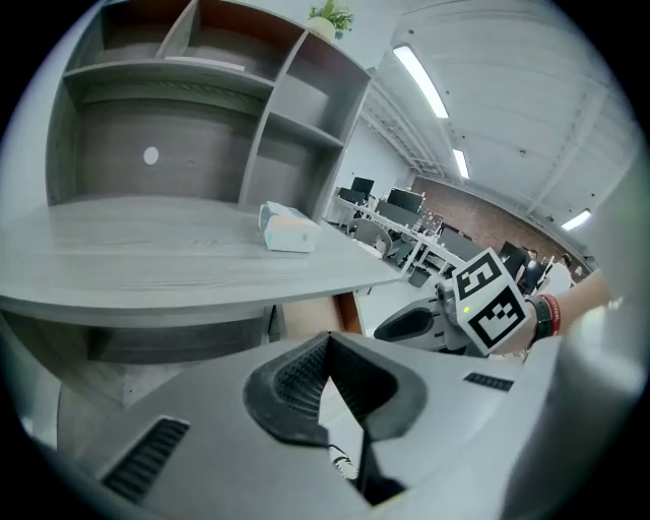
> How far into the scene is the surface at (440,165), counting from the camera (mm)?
3103 mm
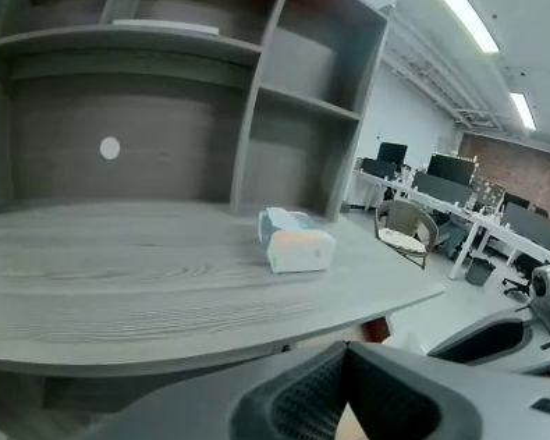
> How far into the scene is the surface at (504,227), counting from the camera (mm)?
1145 mm
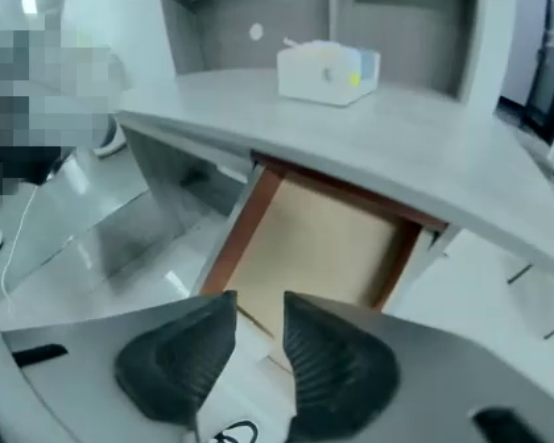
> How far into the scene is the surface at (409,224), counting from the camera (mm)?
201 mm
